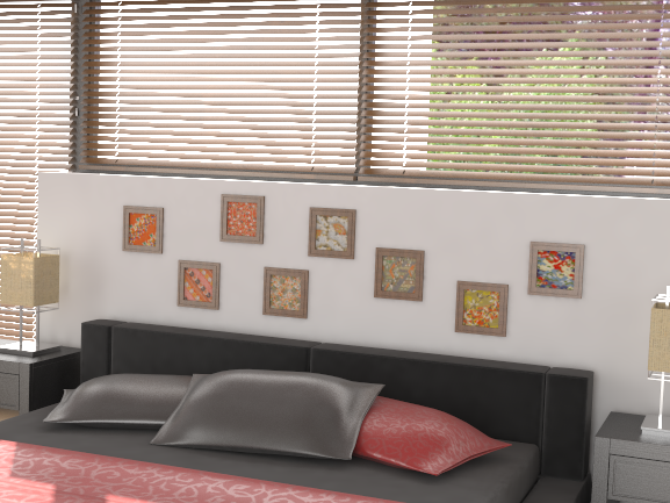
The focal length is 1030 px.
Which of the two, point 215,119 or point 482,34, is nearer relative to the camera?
point 482,34

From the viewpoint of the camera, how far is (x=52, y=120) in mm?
5011

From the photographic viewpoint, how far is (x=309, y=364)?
160 inches

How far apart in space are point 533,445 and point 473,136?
1319 millimetres

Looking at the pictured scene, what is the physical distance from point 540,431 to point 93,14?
2.87 meters

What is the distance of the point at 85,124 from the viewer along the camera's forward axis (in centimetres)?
491

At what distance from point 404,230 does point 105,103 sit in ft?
5.55

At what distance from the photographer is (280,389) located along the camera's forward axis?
3.51 metres

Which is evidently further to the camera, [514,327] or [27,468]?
[514,327]

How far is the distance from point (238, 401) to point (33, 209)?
2065 mm

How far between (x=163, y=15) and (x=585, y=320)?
2371 mm

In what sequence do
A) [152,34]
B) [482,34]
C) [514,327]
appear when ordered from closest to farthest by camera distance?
[514,327]
[482,34]
[152,34]

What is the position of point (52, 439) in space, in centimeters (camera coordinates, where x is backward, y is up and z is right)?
(-353, -64, -96)

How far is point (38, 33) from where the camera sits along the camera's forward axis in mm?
5007

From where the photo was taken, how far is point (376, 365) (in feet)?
12.9

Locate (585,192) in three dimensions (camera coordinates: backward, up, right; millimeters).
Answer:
(-4077, 235, 996)

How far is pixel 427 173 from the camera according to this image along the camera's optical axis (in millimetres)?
4290

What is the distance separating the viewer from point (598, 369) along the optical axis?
380cm

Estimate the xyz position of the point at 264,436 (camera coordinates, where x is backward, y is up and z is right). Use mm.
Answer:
(-3391, -607, -233)

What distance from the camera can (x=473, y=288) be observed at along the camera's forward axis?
3.95 meters

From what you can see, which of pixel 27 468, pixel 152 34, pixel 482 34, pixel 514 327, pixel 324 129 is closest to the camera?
pixel 27 468

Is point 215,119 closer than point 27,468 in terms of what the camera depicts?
No

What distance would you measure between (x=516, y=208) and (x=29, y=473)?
1.96 meters
